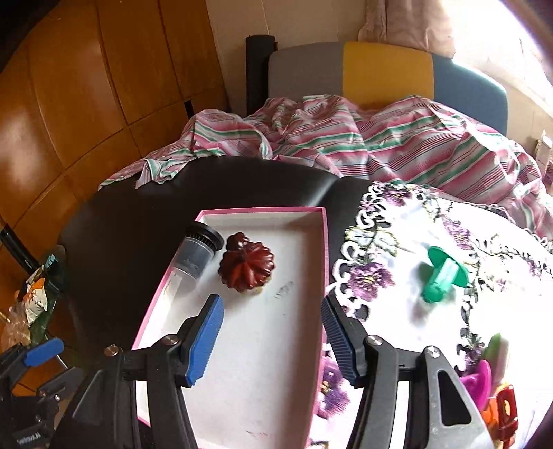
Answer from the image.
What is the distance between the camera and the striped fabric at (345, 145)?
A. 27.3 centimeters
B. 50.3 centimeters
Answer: B. 50.3 centimeters
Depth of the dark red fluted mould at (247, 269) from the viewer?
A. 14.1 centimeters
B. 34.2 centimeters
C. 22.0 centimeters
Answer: C. 22.0 centimeters
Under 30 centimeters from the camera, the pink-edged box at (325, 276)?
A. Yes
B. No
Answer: A. Yes
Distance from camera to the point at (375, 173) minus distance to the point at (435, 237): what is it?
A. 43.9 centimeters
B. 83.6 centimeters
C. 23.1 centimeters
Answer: C. 23.1 centimeters
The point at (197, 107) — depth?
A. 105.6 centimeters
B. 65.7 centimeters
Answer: A. 105.6 centimeters
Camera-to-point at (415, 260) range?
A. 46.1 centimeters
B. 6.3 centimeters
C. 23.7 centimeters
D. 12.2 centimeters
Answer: C. 23.7 centimeters
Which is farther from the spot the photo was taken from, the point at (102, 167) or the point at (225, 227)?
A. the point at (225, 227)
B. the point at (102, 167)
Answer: B. the point at (102, 167)
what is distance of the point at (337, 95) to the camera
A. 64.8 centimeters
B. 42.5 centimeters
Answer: A. 64.8 centimeters
